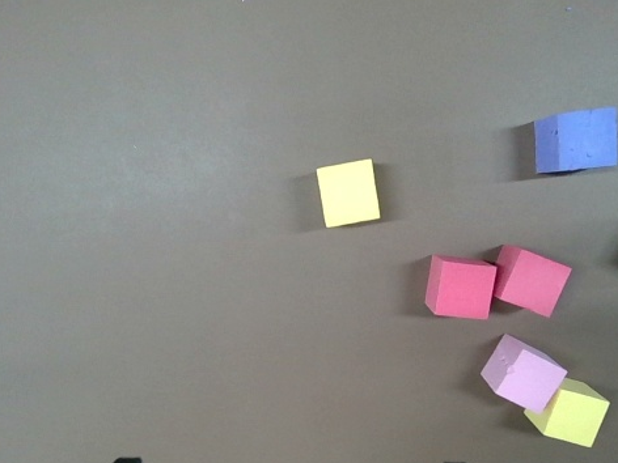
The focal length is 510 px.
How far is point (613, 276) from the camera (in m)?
0.610
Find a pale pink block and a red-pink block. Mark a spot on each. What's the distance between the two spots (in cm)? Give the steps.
Pale pink block: at (520, 373), depth ~ 57.1 cm
Red-pink block: at (461, 284), depth ~ 55.2 cm
Offset in the image plane ~ 12.3 cm
Depth offset = 57.1 - 55.2 = 1.9 cm
Distance = sqrt(offset in the image plane**2 + depth offset**2) = sqrt(12.3**2 + 1.9**2) = 12.4 cm
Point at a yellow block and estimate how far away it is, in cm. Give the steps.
Position in the image: (348, 183)
Edge pixels: (344, 164), (353, 222)
Span in the image = sqrt((353 - 344)**2 + (222 - 164)**2) = 59 px
Real span ~ 6.2 cm
Depth = focal length * real span / span in the image = 510 * 6.2 / 59 = 53.6 cm
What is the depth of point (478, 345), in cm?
63.1
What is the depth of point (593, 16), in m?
0.554
